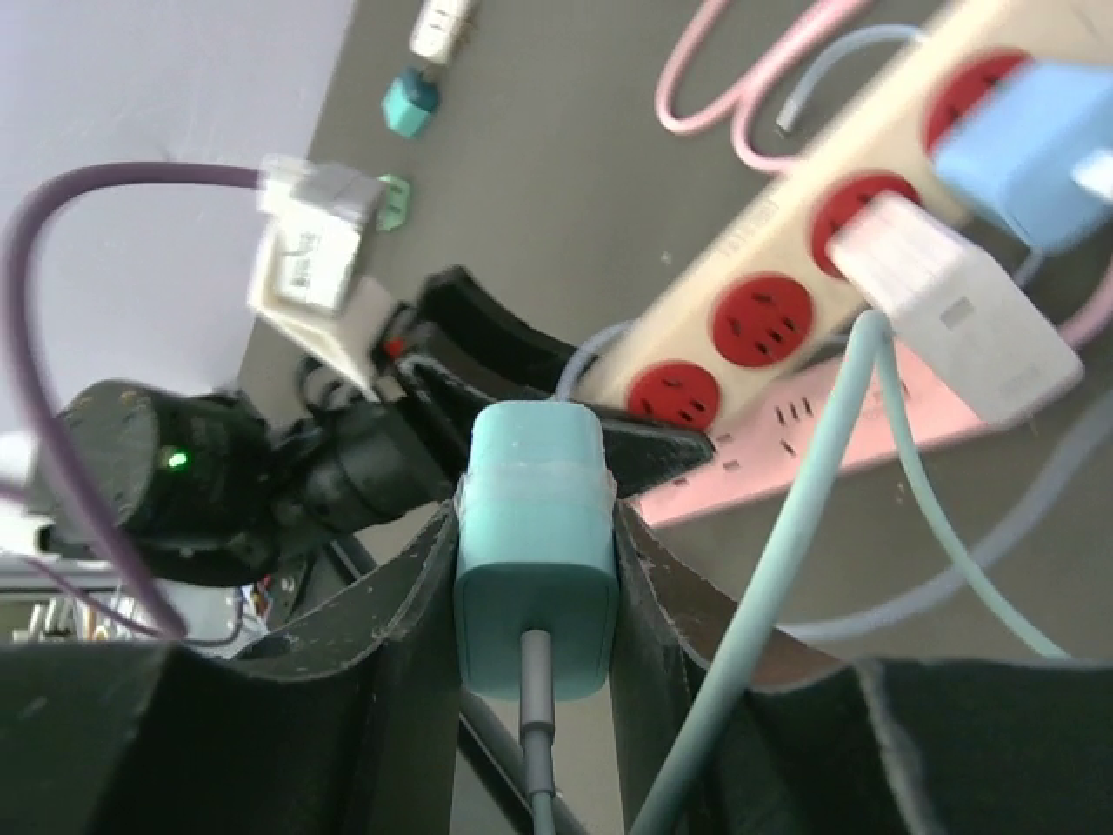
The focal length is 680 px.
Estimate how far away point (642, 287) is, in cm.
40.0
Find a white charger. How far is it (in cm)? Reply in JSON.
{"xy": [952, 303], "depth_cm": 17.4}
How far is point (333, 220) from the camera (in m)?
0.213
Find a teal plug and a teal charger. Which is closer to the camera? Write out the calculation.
Teal plug: pixel (411, 100), depth ~ 58.6 cm
Teal charger: pixel (534, 500), depth ~ 11.7 cm
Comparison: 11.7 < 58.6
Closer to the camera: teal charger
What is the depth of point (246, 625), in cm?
71.2
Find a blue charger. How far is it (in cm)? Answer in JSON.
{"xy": [1011, 157], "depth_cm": 17.3}
